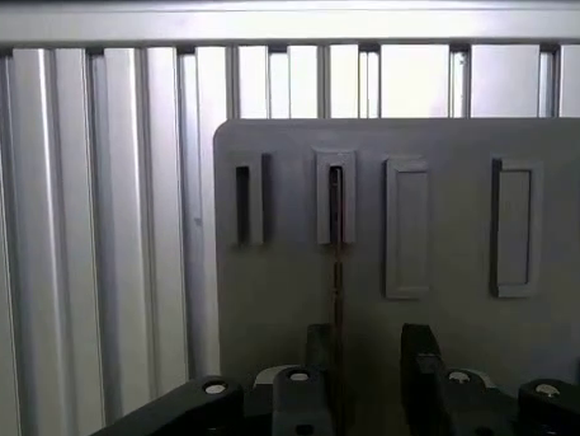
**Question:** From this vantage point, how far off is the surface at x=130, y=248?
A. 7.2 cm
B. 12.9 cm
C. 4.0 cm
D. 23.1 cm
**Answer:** D. 23.1 cm

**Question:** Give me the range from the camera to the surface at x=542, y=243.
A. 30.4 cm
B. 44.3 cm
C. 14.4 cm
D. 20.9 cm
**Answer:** D. 20.9 cm

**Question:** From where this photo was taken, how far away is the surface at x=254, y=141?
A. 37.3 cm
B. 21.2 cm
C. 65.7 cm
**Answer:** B. 21.2 cm

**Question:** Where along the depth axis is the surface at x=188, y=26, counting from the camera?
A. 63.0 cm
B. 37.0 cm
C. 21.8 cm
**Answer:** C. 21.8 cm

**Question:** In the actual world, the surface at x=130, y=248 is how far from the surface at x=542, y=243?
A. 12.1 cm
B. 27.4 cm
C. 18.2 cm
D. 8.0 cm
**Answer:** C. 18.2 cm

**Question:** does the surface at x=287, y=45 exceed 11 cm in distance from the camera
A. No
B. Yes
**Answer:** B. Yes

